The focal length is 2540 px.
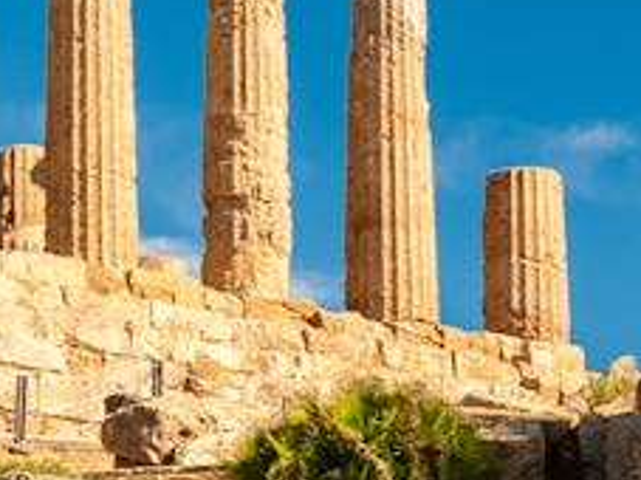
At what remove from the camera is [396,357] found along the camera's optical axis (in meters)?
29.8

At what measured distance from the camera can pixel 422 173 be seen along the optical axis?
32.3 meters

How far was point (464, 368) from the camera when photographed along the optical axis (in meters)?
31.1

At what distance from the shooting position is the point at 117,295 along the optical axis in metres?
26.9

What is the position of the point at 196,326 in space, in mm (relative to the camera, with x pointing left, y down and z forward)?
(1327, 922, 27426)

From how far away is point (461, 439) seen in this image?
1618cm

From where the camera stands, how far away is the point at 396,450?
52.8ft

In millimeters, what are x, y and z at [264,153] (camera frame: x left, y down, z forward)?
(679, -1026, 30587)

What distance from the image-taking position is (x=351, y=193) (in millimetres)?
32333

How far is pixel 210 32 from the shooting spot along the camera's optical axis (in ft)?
102

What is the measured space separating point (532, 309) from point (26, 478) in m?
18.0

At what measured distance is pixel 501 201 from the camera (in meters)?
33.9

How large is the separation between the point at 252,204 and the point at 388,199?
7.51 feet

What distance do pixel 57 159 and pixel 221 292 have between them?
2.45 meters

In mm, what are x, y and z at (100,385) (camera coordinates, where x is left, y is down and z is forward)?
(2154, 1429, 25010)
